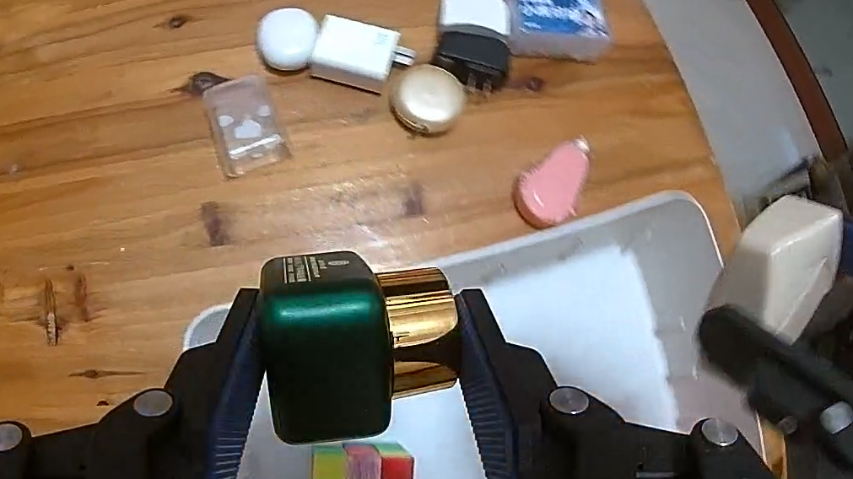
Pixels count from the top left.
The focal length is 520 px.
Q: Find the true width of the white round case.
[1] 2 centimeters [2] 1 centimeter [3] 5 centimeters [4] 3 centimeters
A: 3
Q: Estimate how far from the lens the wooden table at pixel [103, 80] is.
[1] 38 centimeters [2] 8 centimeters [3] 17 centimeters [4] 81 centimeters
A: 1
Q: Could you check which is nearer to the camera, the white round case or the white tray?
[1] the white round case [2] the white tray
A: 2
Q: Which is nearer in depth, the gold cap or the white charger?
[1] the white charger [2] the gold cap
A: 2
